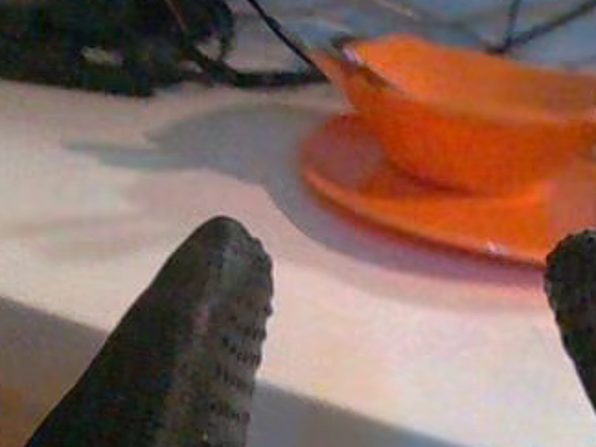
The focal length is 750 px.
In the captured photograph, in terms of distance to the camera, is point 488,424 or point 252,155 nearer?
point 488,424

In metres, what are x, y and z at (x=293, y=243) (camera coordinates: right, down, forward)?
(-0.002, 0.009, 0.338)

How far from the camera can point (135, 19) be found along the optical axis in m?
0.54

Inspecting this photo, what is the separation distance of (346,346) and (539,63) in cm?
51.3

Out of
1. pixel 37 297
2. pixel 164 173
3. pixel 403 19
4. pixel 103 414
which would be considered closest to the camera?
pixel 103 414

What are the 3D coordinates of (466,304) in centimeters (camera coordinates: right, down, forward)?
(7.0, 3.4, 30.3)

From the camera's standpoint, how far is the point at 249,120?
1.680 ft

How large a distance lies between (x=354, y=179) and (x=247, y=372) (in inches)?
12.53

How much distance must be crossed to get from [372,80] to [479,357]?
15.9 cm

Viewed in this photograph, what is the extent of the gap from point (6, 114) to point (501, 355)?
13.47 inches

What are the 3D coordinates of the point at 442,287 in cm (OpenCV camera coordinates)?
(6.2, 2.8, 31.4)

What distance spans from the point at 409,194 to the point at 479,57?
0.16 metres

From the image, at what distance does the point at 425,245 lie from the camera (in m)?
0.35

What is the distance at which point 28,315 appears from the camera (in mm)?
274

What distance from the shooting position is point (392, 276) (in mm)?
318

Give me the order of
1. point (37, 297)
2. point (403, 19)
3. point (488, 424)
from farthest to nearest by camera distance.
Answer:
point (403, 19), point (37, 297), point (488, 424)

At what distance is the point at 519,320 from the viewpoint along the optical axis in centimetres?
29.5

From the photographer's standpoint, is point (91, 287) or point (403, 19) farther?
point (403, 19)

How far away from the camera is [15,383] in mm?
285

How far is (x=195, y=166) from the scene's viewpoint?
0.42 metres

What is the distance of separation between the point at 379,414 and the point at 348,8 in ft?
1.88

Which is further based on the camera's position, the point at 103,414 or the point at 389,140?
the point at 389,140

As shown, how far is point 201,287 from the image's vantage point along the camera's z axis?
3.26 inches
